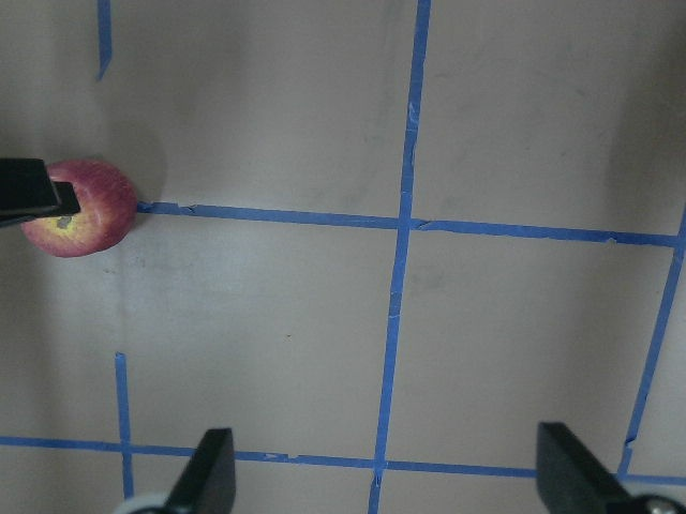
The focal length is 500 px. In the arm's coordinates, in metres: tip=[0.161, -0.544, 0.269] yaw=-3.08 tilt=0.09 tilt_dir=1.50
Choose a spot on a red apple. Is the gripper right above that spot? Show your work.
Red apple: at (105, 195)
Where the gripper would land: (363, 259)
Gap right in the image ≈ -0.192 m
Gap up in the image ≈ 0.062 m
Image right, in the arm's axes = (cos(yaw), sin(yaw)) = (cos(-3.08), sin(-3.08)) = (-0.998, -0.062)
Image up, in the arm's axes = (-sin(yaw), cos(yaw)) = (0.062, -0.998)
Move = gap right × image right + gap up × image up = -0.192 × (-0.998, -0.062) + 0.062 × (0.062, -0.998) = (0.195, -0.050) m
Goal = tip + move = (0.161, -0.544) + (0.195, -0.050) = (0.356, -0.594) m
Length of the move = √(0.195² + (-0.050)²) = 0.201 m
Lined up (within 0.02 m)? 0.201 ≥ 0.02, so no
